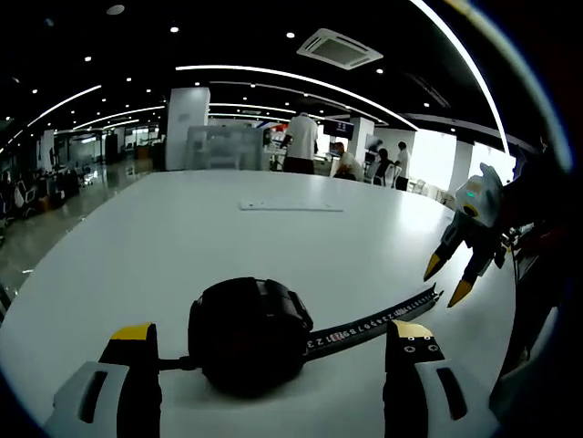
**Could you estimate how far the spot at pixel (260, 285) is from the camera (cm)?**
11.5cm, roughly.

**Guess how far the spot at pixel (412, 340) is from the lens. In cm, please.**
Approximately 7.1cm.

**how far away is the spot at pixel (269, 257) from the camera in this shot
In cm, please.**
Estimated at 28.9cm.

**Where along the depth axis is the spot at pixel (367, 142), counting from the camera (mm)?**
5063mm.

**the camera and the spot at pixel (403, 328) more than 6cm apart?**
yes

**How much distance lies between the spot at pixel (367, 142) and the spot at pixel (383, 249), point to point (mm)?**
About 5956mm.

